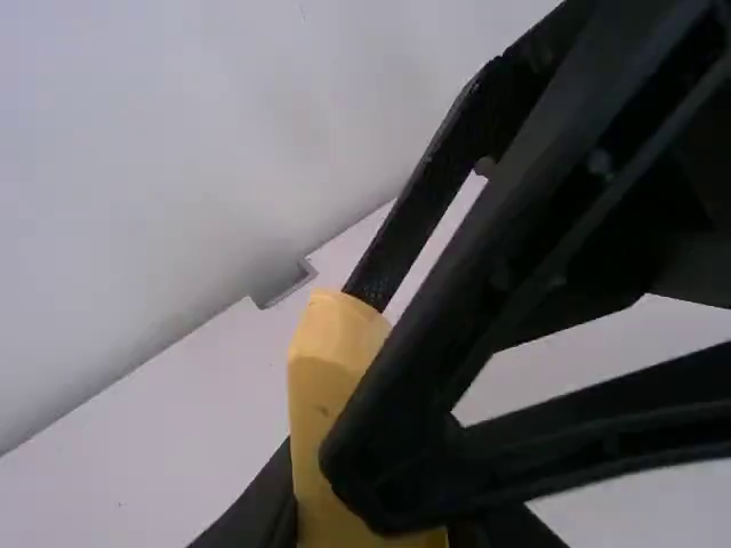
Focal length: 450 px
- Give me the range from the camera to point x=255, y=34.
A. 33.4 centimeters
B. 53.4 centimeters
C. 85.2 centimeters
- A
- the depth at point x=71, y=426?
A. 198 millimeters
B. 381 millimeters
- B
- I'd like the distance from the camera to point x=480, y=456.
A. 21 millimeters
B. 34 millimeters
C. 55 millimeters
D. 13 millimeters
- C
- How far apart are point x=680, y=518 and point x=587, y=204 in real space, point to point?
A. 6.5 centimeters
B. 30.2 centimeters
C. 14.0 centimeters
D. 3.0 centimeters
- B
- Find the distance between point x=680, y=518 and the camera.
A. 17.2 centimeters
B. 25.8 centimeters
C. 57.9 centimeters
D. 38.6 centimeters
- B
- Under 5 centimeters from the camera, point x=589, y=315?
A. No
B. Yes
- A
